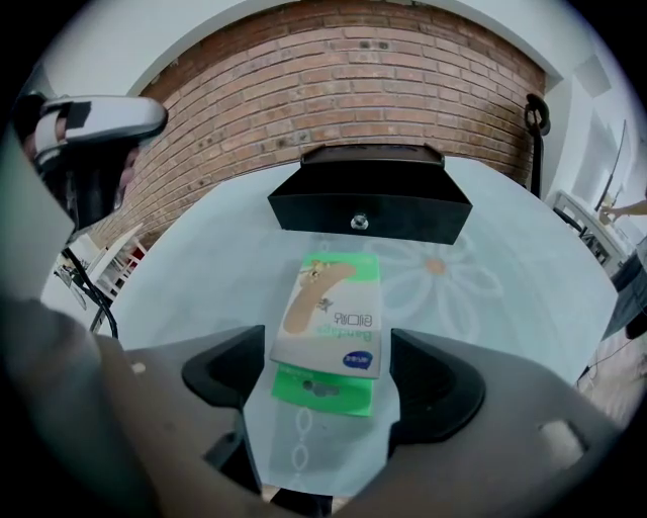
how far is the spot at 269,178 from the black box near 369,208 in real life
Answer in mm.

About 420 mm.

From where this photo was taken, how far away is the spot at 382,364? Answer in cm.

9.2 cm from the camera.

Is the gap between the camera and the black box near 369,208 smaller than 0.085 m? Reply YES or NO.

NO.

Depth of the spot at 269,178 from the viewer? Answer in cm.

I'd say 44.7 cm.

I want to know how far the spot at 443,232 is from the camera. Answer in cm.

It's 14.8 cm away.

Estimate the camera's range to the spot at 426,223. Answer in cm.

It's roughly 14.8 cm from the lens.

